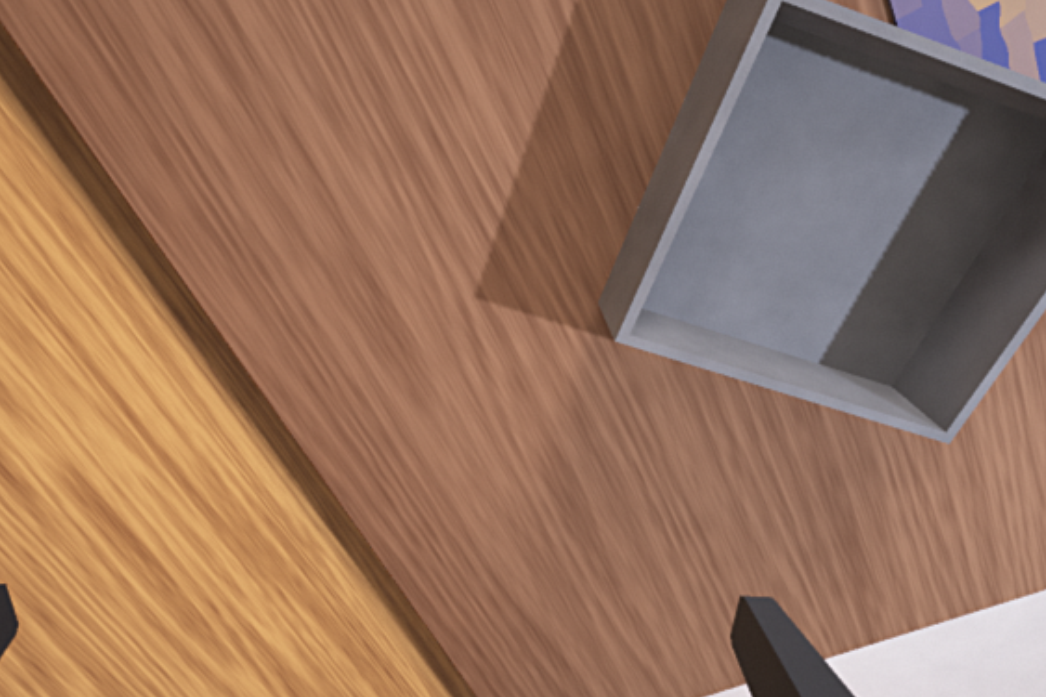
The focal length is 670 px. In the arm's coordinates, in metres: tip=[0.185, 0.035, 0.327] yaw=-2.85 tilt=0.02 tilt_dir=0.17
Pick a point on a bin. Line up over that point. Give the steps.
Bin: at (846, 216)
Spot straight below the gripper: (453, 193)
Offset right in the picture ≈ 0.213 m
Offset up in the picture ≈ -0.004 m
Picture right, in the arm's axes = (cos(yaw), sin(yaw)) = (cos(-2.85), sin(-2.85)) = (-0.958, -0.287)
Picture up, in the arm's axes = (-sin(yaw), cos(yaw)) = (0.287, -0.958)
Move = offset right · picture right + offset up · picture up = 0.213 · (-0.958, -0.287) + (-0.004) · (0.287, -0.958) = (-0.205, -0.057) m
Goal = tip + move = (0.185, 0.035) + (-0.205, -0.057) = (-0.020, -0.022) m
Length of the move = √((-0.205)² + (-0.057)²) = 0.213 m
Lined up already (within 0.02 m)? 0.213 ≥ 0.02, so no
